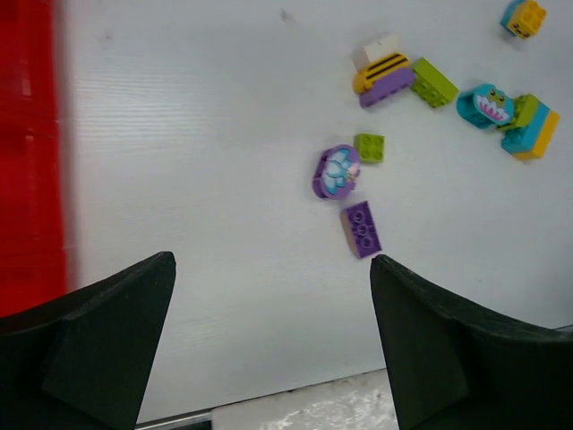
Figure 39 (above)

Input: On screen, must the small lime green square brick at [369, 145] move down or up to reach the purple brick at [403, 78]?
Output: up
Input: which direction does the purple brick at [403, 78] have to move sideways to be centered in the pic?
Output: left
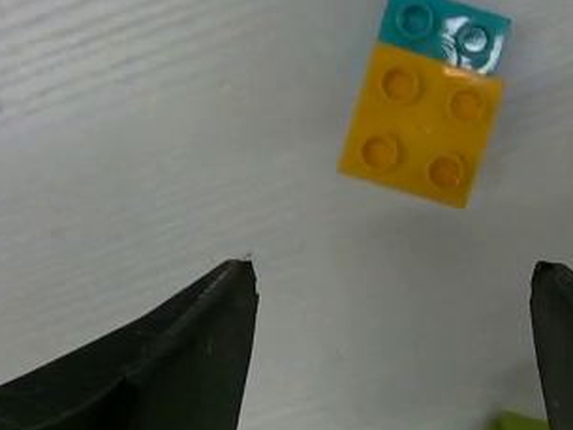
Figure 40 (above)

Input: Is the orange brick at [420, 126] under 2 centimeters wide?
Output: no
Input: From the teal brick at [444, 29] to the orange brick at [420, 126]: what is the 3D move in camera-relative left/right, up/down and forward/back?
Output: left: 0.6 centimeters, down: 2.4 centimeters and back: 1.0 centimeters
